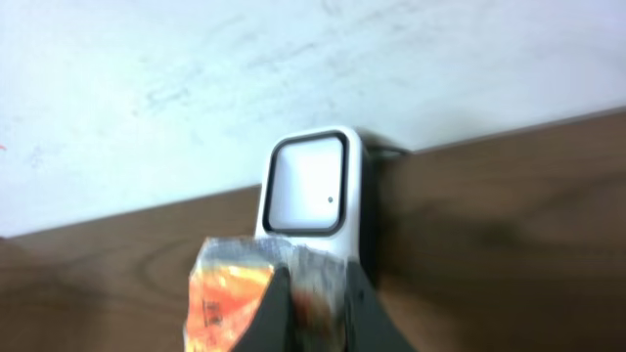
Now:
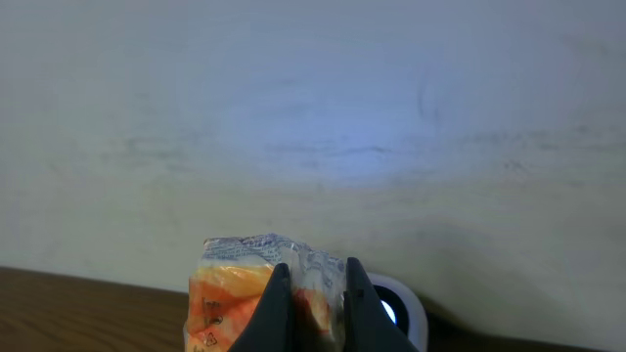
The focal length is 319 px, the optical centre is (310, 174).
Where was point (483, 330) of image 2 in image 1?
[420, 146]
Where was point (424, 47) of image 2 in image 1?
out of view
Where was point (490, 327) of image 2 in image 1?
[423, 142]
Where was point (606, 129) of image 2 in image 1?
out of view
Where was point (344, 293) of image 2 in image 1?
on the gripper
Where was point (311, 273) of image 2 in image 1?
on the gripper
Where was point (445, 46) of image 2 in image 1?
out of view
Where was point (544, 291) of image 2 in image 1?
[445, 107]
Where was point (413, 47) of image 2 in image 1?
out of view
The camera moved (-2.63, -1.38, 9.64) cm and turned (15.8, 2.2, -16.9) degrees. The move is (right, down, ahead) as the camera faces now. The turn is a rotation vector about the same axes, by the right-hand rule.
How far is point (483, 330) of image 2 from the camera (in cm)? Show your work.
Match in image 1: (420, 146)
Lens distortion: small
Corrected for the turn = (420, 146) rotated by (-15.8, -2.2, 16.9) degrees = (400, 266)
Shift in x = 400 - 483 = -83 px
Pixels from centre = 400 - 310 = 90 px
Depth = (focal length × move right - pixels from centre × move ahead) / shift = (319 × (-2.63) - 90 × 9.64) / (-83) = (-838.97 - 867.6) / (-83) = -1706.57 / (-83) = 20.6 cm
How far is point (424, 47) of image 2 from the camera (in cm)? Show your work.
Match in image 1: out of view, so can't triangulate
Depth ≈ 14.0 cm
